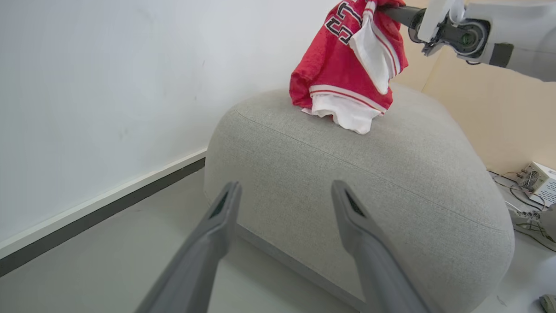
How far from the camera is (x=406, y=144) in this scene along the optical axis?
39.5 cm

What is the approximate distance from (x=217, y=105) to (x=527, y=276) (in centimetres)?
116.0

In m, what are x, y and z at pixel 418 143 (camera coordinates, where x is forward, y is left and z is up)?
(0.406, -0.257, 0.025)

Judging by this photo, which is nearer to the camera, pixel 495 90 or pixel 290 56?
pixel 290 56

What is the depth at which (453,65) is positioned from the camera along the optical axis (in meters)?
1.260

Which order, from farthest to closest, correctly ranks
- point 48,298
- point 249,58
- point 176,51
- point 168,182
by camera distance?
point 249,58 > point 168,182 > point 176,51 > point 48,298

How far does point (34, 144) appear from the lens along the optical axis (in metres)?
0.356

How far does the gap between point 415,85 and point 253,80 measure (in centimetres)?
108.6

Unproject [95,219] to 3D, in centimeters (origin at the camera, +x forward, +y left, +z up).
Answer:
(49.9, 42.2, -14.5)

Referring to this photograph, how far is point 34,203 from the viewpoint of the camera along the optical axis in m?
0.384

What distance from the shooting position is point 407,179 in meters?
0.336

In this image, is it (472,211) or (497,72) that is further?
(497,72)

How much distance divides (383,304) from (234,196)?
0.209 feet

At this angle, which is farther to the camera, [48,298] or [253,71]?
[253,71]

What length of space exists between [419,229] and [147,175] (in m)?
0.618

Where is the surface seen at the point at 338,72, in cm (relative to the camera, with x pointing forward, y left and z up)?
(41.2, -11.1, 15.2)

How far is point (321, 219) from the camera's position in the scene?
0.365m

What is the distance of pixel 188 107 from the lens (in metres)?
0.625

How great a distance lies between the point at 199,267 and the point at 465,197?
39.8 cm

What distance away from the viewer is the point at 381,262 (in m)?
0.064

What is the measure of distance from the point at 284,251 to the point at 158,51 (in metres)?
0.497

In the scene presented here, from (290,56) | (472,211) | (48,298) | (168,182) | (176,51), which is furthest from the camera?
(290,56)

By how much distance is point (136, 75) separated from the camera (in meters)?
0.469
